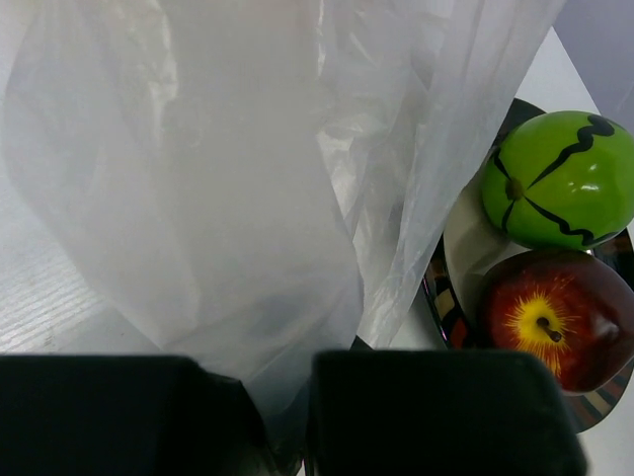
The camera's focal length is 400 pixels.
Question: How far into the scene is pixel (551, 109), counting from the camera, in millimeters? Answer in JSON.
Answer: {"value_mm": 337}

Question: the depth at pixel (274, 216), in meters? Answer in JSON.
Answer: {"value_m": 0.196}

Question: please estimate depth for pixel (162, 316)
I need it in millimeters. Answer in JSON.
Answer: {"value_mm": 169}

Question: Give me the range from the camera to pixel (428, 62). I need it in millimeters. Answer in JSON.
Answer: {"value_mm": 239}

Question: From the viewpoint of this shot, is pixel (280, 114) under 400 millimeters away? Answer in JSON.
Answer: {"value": true}

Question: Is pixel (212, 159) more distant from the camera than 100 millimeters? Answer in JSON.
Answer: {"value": true}

